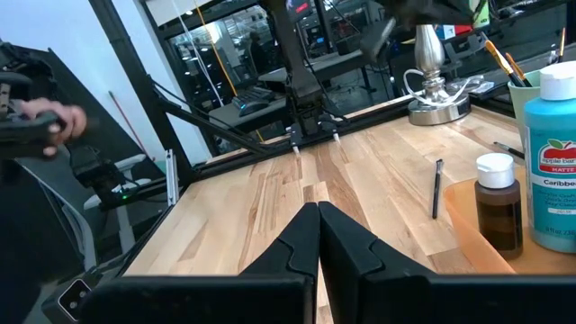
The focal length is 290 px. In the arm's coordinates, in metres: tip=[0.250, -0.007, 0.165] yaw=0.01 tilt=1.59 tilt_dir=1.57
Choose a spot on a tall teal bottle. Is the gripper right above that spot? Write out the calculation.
Tall teal bottle: at (551, 111)
Where the gripper would land: below the image
Offset right in the image ≈ 0.178 m
Offset up in the image ≈ 0.121 m
Image right, in the arm's axes = (cos(yaw), sin(yaw)) = (cos(0.01), sin(0.01)) = (1.000, 0.010)
Image up, in the arm's axes = (-sin(yaw), cos(yaw)) = (-0.010, 1.000)
Move = offset right * image right + offset up * image up = 0.178 * (1.000, 0.010) + 0.121 * (-0.010, 1.000) = (0.177, 0.123) m
Goal = tip + move = (0.250, -0.007) + (0.177, 0.123) = (0.427, 0.116) m
Distance to move = sqrt(0.177^2 + 0.123^2) = 0.216 m
Lined up (within 0.02 m)? 0.216 >= 0.02, so no
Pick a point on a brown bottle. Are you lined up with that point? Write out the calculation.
Brown bottle: at (497, 185)
Where the gripper would land: below the image
Offset right in the image ≈ 0.137 m
Offset up in the image ≈ 0.130 m
Image right, in the arm's axes = (cos(yaw), sin(yaw)) = (cos(0.01), sin(0.01)) = (1.000, 0.010)
Image up, in the arm's axes = (-sin(yaw), cos(yaw)) = (-0.010, 1.000)
Move = offset right * image right + offset up * image up = 0.137 * (1.000, 0.010) + 0.130 * (-0.010, 1.000) = (0.136, 0.131) m
Goal = tip + move = (0.250, -0.007) + (0.136, 0.131) = (0.386, 0.124) m
Distance to move = sqrt(0.136^2 + 0.131^2) = 0.189 m
Lined up (within 0.02 m)? 0.189 >= 0.02, so no
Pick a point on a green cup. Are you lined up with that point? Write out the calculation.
Green cup: at (523, 94)
Where the gripper would land: below the image
Offset right in the image ≈ 0.265 m
Offset up in the image ≈ 0.272 m
Image right, in the arm's axes = (cos(yaw), sin(yaw)) = (cos(0.01), sin(0.01)) = (1.000, 0.010)
Image up, in the arm's axes = (-sin(yaw), cos(yaw)) = (-0.010, 1.000)
Move = offset right * image right + offset up * image up = 0.265 * (1.000, 0.010) + 0.272 * (-0.010, 1.000) = (0.262, 0.275) m
Goal = tip + move = (0.250, -0.007) + (0.262, 0.275) = (0.512, 0.268) m
Distance to move = sqrt(0.262^2 + 0.275^2) = 0.380 m
Lined up (within 0.02 m)? 0.380 >= 0.02, so no
